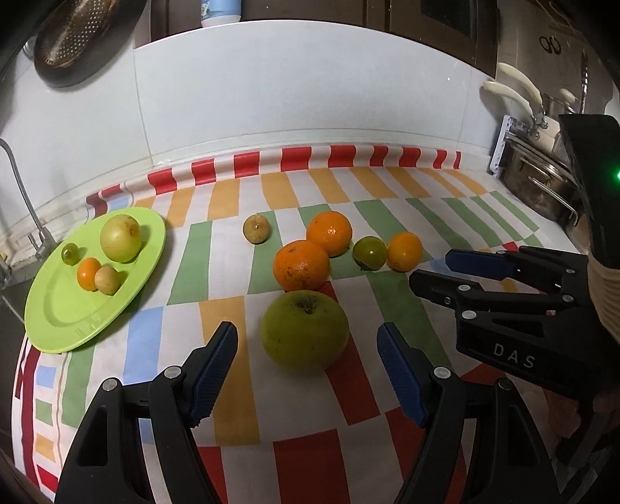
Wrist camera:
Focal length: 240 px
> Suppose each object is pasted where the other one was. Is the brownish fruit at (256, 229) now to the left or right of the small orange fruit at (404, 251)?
right
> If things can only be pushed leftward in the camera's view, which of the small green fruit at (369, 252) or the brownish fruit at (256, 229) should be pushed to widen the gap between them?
the brownish fruit
